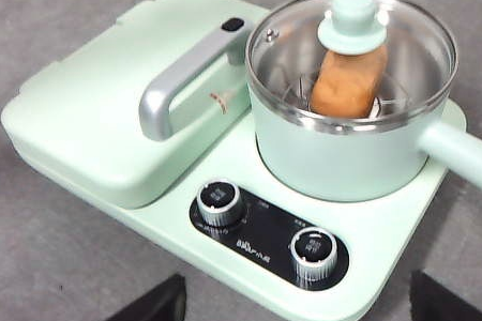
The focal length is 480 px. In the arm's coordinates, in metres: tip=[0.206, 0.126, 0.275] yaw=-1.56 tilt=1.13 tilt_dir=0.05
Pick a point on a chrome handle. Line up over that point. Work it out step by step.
Chrome handle: at (225, 40)
Going straight down, the gripper lands: below the image
Offset right in the image ≈ -0.070 m
Offset up in the image ≈ 0.296 m
Image right, in the arm's axes = (cos(yaw), sin(yaw)) = (cos(-1.56), sin(-1.56)) = (0.011, -1.000)
Image up, in the arm's axes = (-sin(yaw), cos(yaw)) = (1.000, 0.011)
Move = offset right * image right + offset up * image up = -0.070 * (0.011, -1.000) + 0.296 * (1.000, 0.011) = (0.295, 0.073) m
New position = tip + move = (0.206, 0.126) + (0.295, 0.073) = (0.501, 0.199) m
Distance to move = sqrt(0.295^2 + 0.073^2) = 0.304 m
Already lined up (within 0.02 m)? 0.304 >= 0.02, so no
